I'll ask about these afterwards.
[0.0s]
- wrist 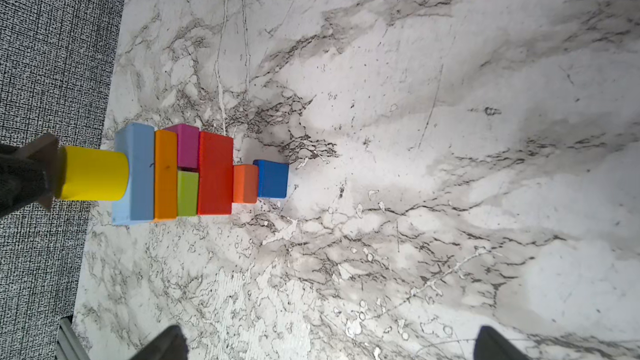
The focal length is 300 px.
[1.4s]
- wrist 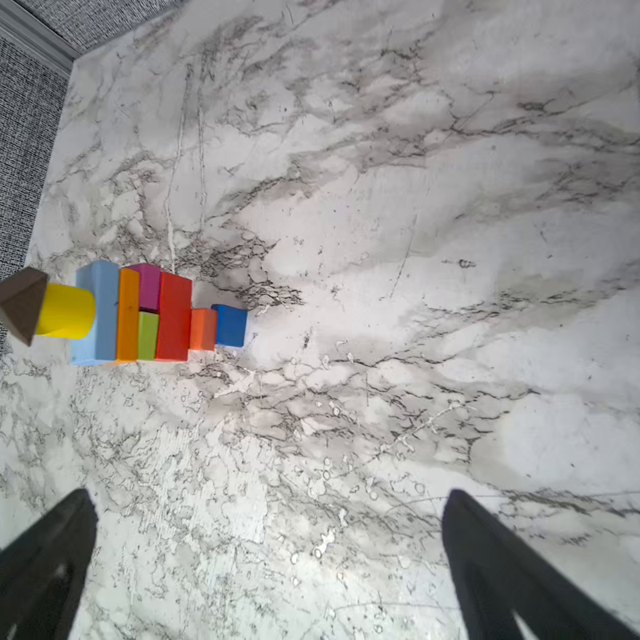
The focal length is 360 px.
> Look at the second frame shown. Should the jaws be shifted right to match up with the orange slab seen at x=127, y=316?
nope
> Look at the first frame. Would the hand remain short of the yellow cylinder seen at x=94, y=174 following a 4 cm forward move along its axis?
yep
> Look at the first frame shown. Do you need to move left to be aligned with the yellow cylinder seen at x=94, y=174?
yep
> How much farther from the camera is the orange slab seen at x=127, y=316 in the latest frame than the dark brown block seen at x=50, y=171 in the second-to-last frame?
7.9 cm
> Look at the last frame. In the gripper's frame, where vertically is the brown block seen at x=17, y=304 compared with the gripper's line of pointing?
0.5 cm up
